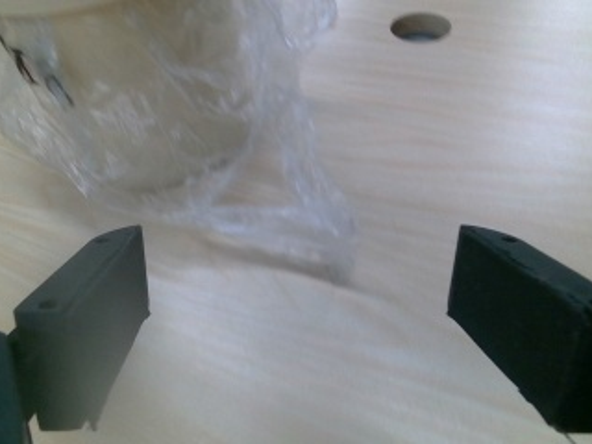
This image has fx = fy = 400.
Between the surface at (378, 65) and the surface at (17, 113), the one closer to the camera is the surface at (17, 113).
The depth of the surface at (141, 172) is 0.227 meters.
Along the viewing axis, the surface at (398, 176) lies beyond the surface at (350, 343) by 0.061 meters.
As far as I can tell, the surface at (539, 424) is 0.176 meters from the camera.
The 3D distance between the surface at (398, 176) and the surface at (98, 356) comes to 0.222 meters.
